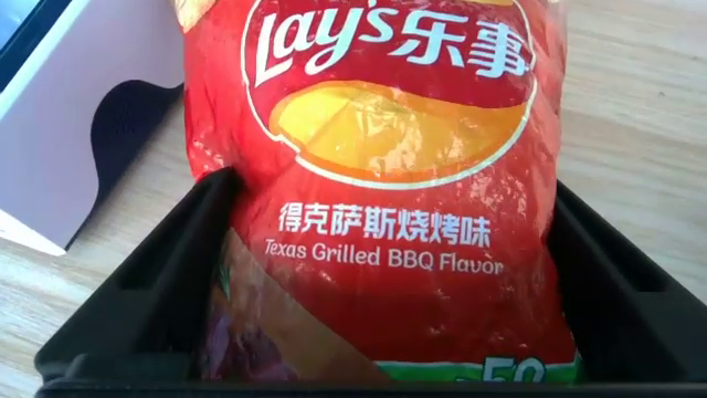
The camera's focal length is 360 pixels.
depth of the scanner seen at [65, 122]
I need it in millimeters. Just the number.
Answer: 119
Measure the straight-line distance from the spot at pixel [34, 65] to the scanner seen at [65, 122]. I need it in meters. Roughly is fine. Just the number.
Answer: 0.02
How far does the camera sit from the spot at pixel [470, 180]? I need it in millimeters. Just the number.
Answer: 82
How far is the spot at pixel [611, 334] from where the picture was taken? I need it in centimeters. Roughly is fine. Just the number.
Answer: 8
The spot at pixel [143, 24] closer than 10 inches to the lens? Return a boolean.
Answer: True
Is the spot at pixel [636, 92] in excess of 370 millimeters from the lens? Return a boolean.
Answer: False
